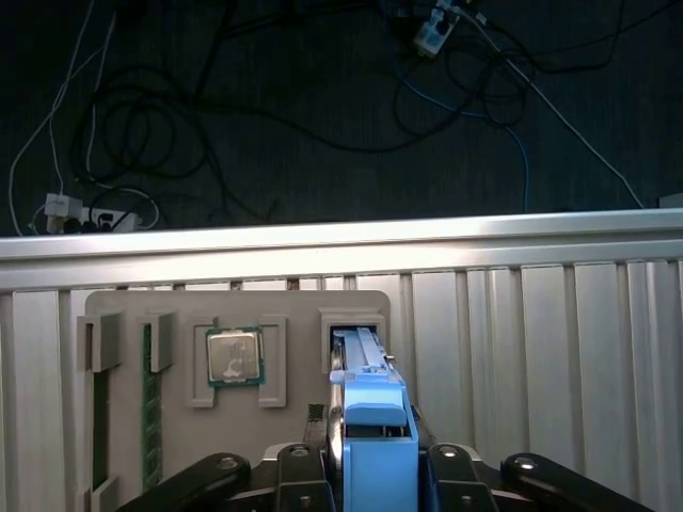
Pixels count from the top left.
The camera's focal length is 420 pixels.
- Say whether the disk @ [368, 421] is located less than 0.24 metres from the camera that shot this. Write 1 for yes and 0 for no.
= 1
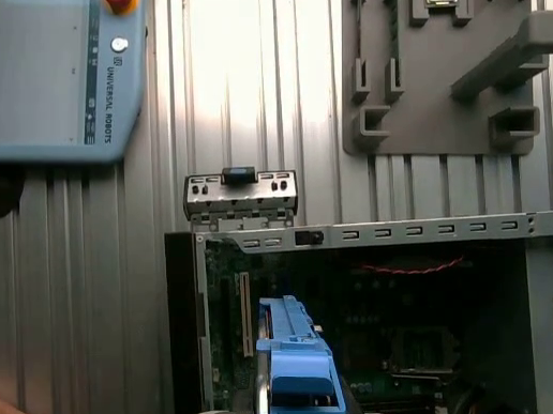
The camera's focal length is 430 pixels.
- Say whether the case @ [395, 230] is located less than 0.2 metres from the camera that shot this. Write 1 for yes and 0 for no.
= 0
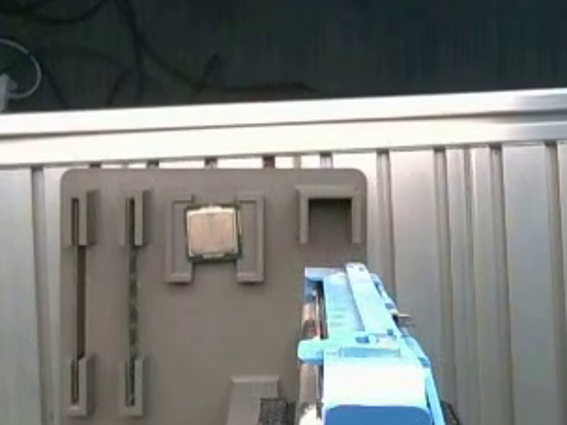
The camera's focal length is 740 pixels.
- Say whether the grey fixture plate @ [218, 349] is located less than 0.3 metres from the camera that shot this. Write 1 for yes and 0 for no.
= 0
